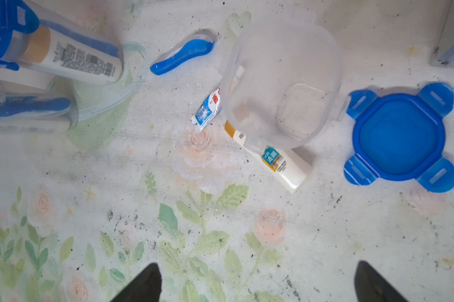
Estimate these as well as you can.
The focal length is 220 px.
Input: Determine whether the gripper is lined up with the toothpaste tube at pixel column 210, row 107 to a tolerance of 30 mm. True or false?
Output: False.
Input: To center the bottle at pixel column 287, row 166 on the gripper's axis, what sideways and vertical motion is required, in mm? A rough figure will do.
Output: Right by 34 mm, then down by 47 mm.
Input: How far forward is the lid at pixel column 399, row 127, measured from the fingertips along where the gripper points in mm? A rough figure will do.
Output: 158 mm.
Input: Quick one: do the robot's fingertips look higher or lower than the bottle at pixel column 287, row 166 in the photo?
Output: Lower.
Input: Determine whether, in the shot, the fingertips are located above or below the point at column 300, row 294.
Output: Above.
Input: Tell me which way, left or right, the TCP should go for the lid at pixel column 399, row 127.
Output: Right.
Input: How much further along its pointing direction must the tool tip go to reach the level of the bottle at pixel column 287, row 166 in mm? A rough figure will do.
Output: 157 mm.
